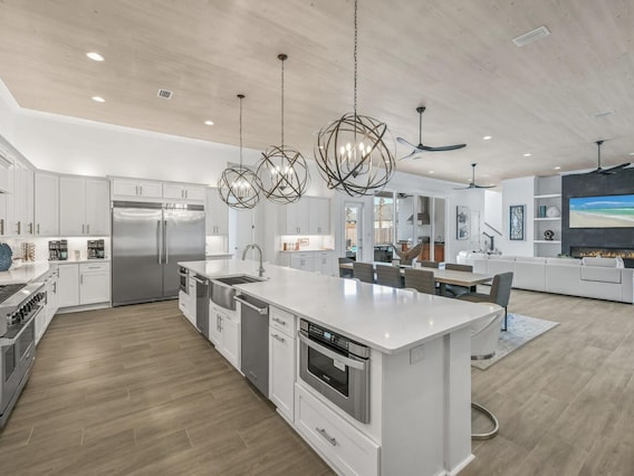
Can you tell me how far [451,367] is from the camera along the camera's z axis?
2.07 meters

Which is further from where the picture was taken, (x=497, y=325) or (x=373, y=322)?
(x=497, y=325)

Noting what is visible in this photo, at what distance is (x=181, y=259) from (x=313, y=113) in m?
3.59

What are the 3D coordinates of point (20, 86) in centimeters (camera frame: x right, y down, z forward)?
(-377, -193, 439)

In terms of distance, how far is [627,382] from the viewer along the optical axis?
319cm

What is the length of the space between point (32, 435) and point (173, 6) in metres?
3.45

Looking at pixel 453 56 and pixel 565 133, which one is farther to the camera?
pixel 565 133

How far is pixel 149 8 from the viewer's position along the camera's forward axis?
113 inches

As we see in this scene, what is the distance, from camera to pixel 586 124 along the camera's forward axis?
5.61 metres

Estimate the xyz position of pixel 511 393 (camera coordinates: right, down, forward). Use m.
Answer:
(1.72, 1.37, 3.01)

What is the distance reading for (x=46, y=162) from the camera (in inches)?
216

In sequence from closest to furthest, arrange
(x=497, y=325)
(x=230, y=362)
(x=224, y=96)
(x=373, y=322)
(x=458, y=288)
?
(x=373, y=322) < (x=497, y=325) < (x=230, y=362) < (x=224, y=96) < (x=458, y=288)

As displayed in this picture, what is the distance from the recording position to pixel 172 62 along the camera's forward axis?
12.1ft

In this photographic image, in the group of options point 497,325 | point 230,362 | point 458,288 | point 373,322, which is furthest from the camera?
point 458,288

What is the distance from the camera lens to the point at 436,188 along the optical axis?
1150 centimetres

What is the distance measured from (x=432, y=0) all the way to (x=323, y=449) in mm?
3401

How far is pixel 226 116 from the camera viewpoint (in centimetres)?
537

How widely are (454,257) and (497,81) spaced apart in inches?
343

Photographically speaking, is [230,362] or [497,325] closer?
[497,325]

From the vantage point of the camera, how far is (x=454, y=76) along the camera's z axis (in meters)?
3.97

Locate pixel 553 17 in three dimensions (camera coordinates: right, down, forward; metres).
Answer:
(2.03, -1.90, 2.93)

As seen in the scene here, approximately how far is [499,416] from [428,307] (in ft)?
3.78

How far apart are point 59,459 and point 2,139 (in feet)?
9.67
